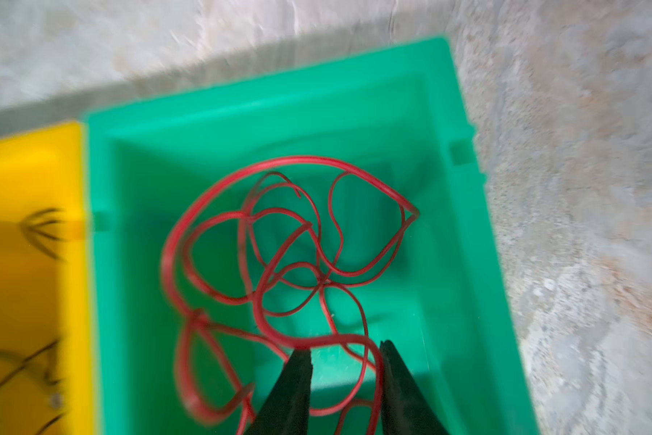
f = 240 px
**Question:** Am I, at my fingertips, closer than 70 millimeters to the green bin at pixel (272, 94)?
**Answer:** No

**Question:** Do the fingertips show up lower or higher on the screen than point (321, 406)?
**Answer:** Higher

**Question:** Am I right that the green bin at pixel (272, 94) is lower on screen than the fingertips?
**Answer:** No

